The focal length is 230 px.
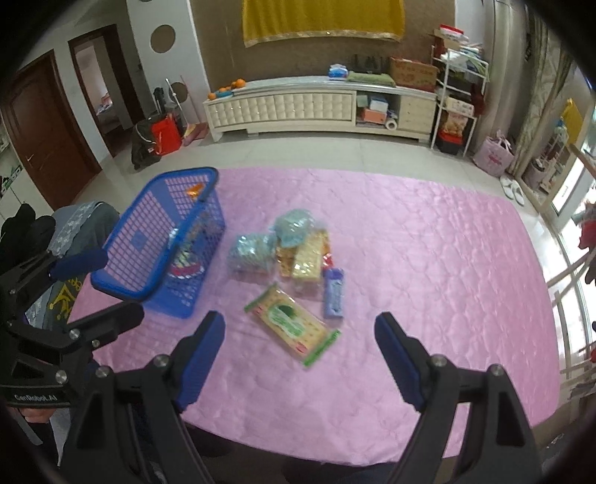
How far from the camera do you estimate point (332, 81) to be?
114.5cm

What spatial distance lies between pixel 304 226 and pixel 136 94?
137.14 inches

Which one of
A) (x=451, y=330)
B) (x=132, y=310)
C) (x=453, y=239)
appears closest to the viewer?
(x=132, y=310)

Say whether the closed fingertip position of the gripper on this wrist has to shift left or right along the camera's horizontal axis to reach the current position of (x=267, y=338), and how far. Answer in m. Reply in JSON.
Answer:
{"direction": "left", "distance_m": 0.046}

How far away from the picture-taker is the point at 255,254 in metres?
0.341

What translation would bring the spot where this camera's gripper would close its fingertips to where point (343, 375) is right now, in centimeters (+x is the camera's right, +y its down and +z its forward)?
(5.6, 12.1, 13.2)

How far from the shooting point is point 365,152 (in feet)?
4.196

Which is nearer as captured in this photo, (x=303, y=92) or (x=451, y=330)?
(x=451, y=330)

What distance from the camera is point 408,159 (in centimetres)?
123.0

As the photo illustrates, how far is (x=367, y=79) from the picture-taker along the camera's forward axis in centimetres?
107.5

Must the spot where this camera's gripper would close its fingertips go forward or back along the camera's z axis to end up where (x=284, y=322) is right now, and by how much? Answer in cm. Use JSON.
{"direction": "forward", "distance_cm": 16.9}

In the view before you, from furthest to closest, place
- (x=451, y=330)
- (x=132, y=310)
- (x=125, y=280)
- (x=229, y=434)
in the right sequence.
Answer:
(x=125, y=280)
(x=451, y=330)
(x=229, y=434)
(x=132, y=310)

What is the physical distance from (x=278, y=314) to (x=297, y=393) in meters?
0.113

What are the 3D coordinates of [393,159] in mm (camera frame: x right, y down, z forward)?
(579, -578, 1227)

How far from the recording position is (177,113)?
5.001ft

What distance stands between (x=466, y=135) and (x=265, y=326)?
174.6 cm

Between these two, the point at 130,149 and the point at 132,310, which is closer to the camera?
the point at 132,310

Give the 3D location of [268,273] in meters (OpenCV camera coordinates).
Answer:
(-0.050, 0.031, 0.357)

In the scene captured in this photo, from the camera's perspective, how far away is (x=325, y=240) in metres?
0.367

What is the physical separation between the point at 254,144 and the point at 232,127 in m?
0.263

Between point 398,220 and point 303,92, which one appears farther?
point 303,92

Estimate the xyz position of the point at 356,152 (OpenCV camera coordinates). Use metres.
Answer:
(0.354, -0.626, 1.283)

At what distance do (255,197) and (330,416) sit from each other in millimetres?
425

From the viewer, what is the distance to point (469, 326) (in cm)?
27.0

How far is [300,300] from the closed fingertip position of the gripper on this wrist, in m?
0.200

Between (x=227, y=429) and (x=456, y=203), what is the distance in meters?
0.601

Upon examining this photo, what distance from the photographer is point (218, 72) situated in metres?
1.349
